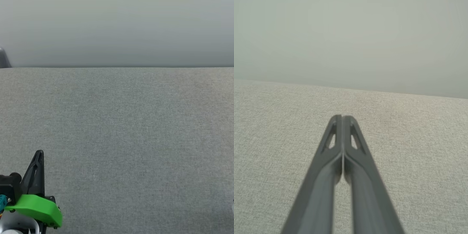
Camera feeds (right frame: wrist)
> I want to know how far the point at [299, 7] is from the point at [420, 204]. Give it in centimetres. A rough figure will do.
56 centimetres
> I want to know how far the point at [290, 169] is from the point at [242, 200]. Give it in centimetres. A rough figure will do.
6 centimetres
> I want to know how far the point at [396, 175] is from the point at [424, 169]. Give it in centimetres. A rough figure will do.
4 centimetres
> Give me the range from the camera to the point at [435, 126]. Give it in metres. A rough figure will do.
0.35 metres
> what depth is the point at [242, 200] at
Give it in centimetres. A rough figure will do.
23 centimetres
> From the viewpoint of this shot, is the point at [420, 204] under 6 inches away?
No
